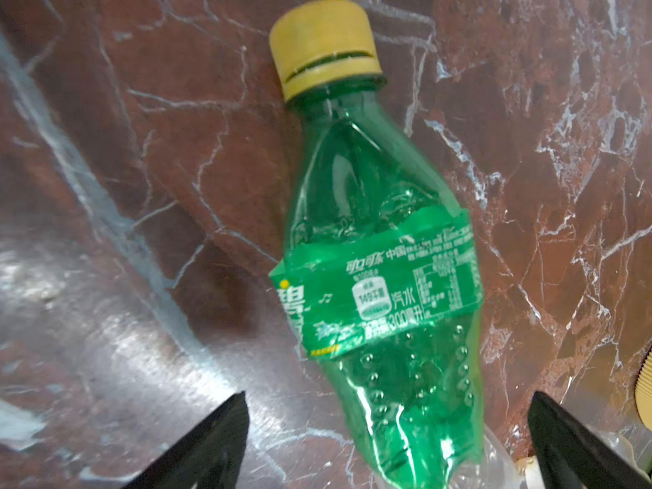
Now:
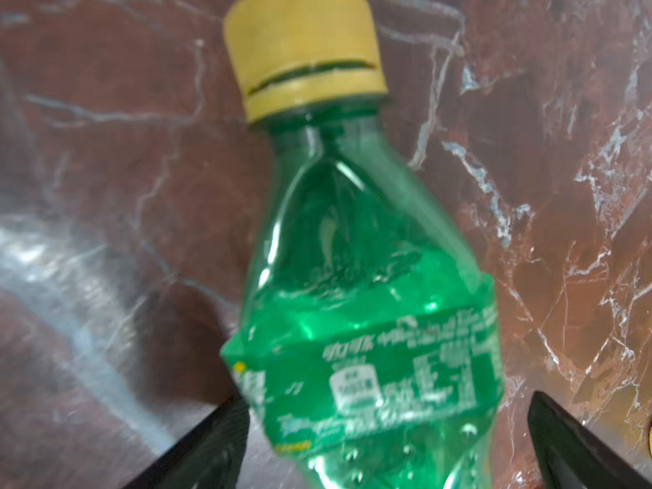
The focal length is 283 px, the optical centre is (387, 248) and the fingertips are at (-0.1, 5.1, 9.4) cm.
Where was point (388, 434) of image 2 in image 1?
[398, 335]
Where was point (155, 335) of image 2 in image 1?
[209, 278]
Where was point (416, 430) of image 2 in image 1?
[418, 332]
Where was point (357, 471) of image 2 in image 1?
[374, 372]
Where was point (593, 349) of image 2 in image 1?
[570, 306]
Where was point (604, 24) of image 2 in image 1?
[546, 24]
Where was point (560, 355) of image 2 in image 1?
[541, 310]
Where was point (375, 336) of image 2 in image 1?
[384, 252]
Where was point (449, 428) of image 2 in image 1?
[444, 329]
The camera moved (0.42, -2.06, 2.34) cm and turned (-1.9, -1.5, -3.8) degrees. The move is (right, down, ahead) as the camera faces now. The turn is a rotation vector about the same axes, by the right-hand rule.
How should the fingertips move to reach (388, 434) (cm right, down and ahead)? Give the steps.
In image 1: (398, 335)
Lens distortion: small
Without the rotation = (398, 335) rotated by (1.9, 1.5, 3.8) degrees = (400, 326)
Disparity in y = 326 - 434 = -108 px
Pixels from centre = 326 - 248 = 78 px
Depth = (focal length × move down - pixels from centre × move ahead) / disparity = (283 × (-2.06) - 78 × 2.34) / (-108) = (-582.98 - 182.52) / (-108) = -765.5 / (-108) = 7.1 cm
Right of the camera ≈ 0.0 cm
Down from the camera ≈ 4.4 cm
Offset = (right, down, depth) - fingertips = (0.0, 4.4, 7.1) - (-0.1, 5.1, 9.4) = (0.1, -0.7, -2.3) cm
Between the fingers? maybe
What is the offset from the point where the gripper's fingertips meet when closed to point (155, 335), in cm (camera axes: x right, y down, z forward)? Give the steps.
In image 1: (209, 278)
Lens distortion: small
Without the rotation = (209, 278) rotated by (1.9, 1.5, 3.8) degrees = (218, 257)
Disparity in y = 257 - 335 = -78 px
Pixels from centre = 257 - 248 = 9 px
Depth = (focal length × move down - pixels from centre × move ahead) / disparity = (283 × (-2.06) - 9 × 2.34) / (-78) = (-582.98 - 21.06) / (-78) = -604.04 / (-78) = 7.7 cm
Right of the camera ≈ -6.4 cm
Down from the camera ≈ 2.2 cm
Offset = (right, down, depth) - fingertips = (-6.4, 2.2, 7.7) - (-0.1, 5.1, 9.4) = (-6.3, -2.9, -1.7) cm
Between the fingers? no
